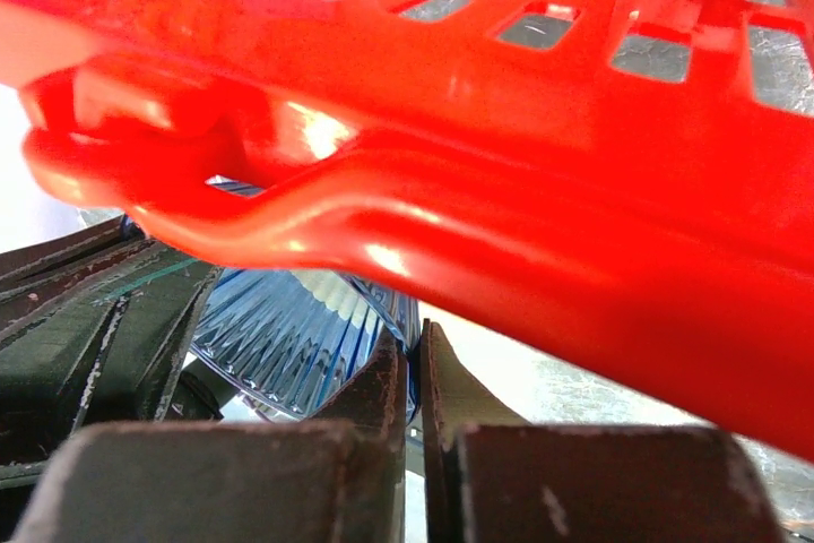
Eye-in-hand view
> How much do the fingers need to go left or right to get in line with the blue ribbed dripper (millimeters)? Tell me briefly.
About 45 mm left, I think.
> How far should the end effector advance along its axis to be level with the blue ribbed dripper (millimeters)? Tell me briefly.
17 mm in the pointing direction.
